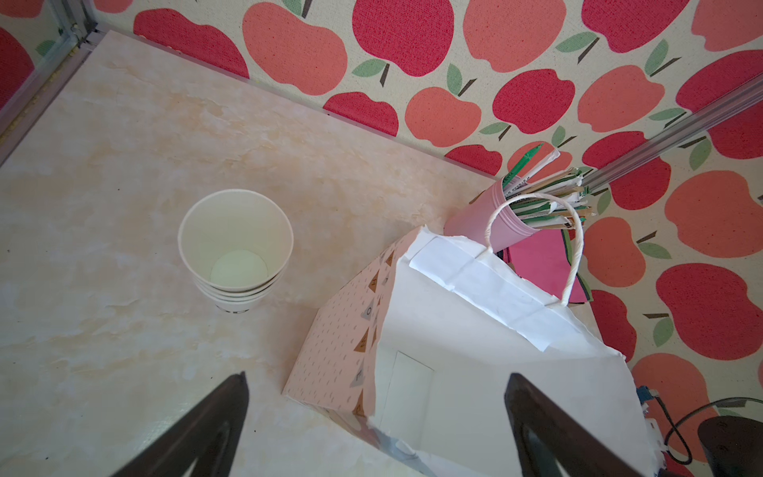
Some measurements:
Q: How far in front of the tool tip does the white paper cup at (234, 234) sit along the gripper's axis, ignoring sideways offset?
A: 19.7 centimeters.
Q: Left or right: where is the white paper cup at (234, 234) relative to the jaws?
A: Left.
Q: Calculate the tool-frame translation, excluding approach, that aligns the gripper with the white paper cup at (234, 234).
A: 15.4 centimeters left; 4.4 centimeters down.
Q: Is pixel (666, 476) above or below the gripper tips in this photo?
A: Below.
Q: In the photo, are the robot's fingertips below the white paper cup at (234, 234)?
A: Yes.
